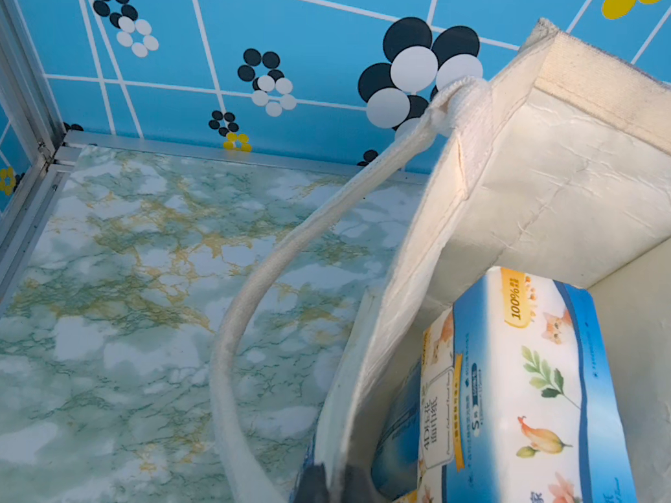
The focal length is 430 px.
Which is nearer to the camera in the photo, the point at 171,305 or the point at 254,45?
the point at 171,305

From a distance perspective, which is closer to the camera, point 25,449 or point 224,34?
point 25,449

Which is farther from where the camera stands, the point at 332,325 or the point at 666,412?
the point at 332,325

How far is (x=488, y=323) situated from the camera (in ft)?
0.740

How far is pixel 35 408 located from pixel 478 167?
38.6 cm

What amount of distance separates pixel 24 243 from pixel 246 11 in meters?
0.329

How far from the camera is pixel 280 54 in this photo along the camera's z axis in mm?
499

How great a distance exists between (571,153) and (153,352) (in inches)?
14.44

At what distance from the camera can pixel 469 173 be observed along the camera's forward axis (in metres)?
0.187

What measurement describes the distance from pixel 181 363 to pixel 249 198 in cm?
20.2

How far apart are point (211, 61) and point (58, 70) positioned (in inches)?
7.29

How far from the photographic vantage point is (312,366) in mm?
423

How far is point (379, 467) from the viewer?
0.283 metres

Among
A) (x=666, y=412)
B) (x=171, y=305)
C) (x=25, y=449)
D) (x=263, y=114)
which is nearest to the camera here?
(x=666, y=412)

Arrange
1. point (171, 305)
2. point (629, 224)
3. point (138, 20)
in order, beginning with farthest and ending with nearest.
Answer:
point (138, 20) → point (171, 305) → point (629, 224)

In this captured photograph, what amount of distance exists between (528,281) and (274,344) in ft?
0.856

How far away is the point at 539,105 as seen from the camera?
242 mm

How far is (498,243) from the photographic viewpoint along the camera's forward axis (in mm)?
319

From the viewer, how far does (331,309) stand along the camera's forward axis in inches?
18.15

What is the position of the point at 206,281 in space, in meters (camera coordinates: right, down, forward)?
(-0.134, 0.028, 0.451)

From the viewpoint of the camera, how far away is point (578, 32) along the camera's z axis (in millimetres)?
489

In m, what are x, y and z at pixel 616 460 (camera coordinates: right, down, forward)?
(0.125, 0.088, 0.198)

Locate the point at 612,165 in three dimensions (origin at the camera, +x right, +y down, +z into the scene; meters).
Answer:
(0.160, -0.047, 0.255)
